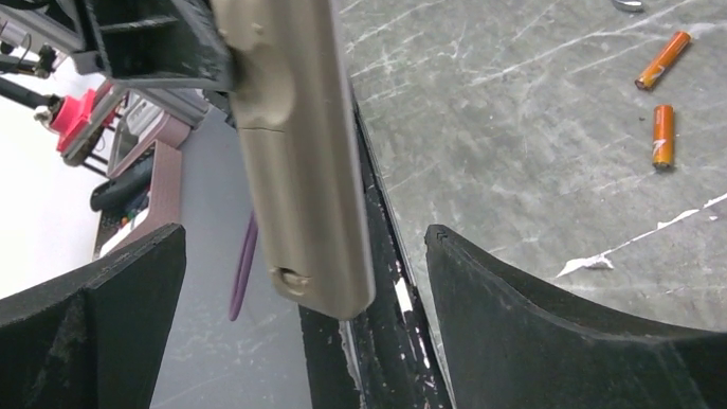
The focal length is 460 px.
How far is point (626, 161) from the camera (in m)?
0.309
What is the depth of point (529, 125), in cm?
37.1
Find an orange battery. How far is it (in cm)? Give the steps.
Pixel: (644, 82)
Endpoints: (640, 88), (686, 33)
Span in pixels = √((686 - 640)² + (88 - 33)²) = 72 px
Actual span ≈ 4.7 cm
Depth = focal length · actual span / span in pixels = 460 · 4.7 / 72 = 30.0 cm
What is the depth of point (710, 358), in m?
0.043
